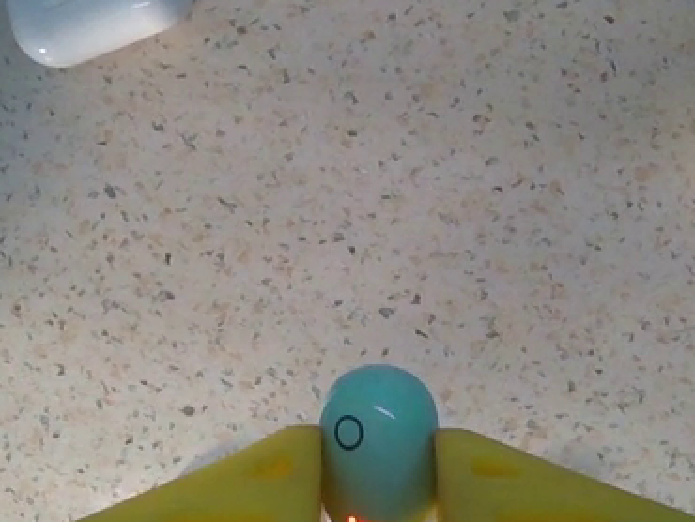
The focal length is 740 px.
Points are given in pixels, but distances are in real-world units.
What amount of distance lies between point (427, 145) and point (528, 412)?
0.083 m

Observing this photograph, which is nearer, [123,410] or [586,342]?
[586,342]

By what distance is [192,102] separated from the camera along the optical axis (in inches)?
9.10

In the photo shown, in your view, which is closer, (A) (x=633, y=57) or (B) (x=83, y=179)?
(A) (x=633, y=57)

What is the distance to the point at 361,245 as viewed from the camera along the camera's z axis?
8.76 inches

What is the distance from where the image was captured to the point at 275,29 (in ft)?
0.735

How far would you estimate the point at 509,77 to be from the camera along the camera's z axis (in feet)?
0.688

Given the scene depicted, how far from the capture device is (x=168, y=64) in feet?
0.762

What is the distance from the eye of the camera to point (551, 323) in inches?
8.34

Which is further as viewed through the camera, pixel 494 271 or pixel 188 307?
pixel 188 307

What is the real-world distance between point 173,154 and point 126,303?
5.0 cm

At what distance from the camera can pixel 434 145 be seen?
0.216 meters

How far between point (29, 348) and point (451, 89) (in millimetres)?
161

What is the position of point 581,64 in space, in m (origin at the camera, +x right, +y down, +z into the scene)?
(0.067, -0.056, 0.205)

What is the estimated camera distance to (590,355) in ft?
0.689

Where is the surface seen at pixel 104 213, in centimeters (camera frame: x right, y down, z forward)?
(-7.9, -1.6, 24.0)

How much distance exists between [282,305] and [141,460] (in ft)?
0.227

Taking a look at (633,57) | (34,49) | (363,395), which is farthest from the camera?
(34,49)

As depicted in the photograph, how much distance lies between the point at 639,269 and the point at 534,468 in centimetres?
14.2

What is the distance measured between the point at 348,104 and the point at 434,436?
148 mm

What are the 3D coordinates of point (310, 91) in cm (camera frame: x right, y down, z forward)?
(-1.1, -5.2, 22.3)

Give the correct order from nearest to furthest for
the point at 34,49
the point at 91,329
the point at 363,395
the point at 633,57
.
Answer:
1. the point at 363,395
2. the point at 633,57
3. the point at 34,49
4. the point at 91,329

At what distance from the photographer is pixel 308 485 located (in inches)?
3.06
